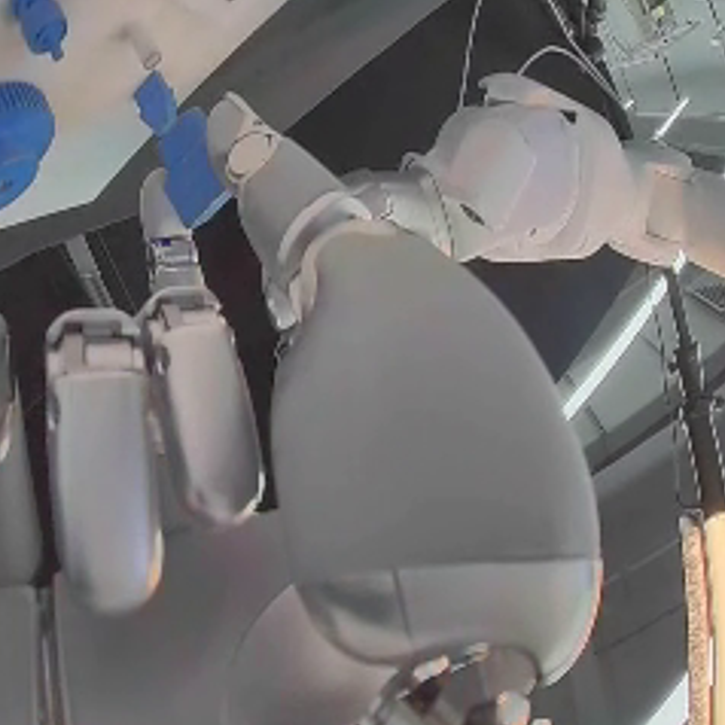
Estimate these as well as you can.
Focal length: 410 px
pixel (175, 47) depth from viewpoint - 6.4 in
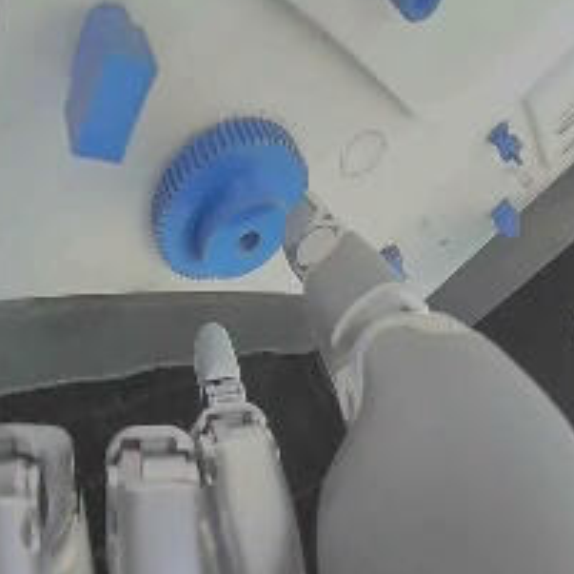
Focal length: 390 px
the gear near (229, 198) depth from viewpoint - 5.0 in
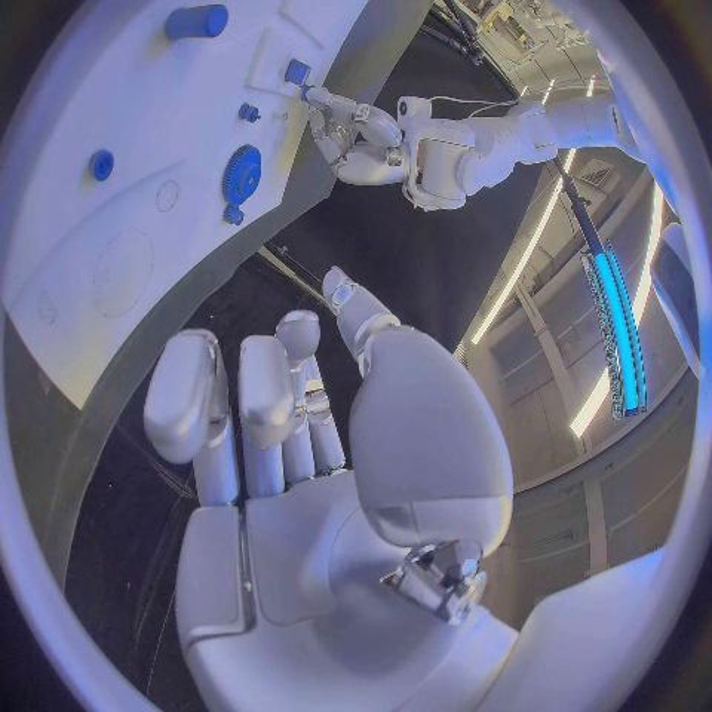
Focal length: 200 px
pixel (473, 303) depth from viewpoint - 45.1 in
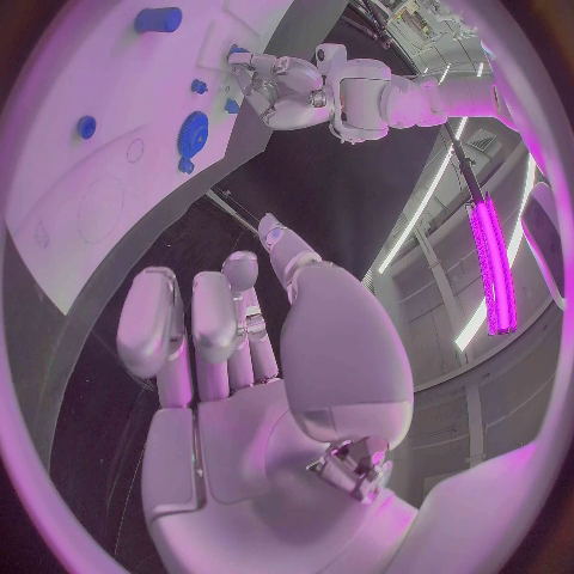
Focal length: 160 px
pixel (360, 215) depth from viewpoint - 41.9 in
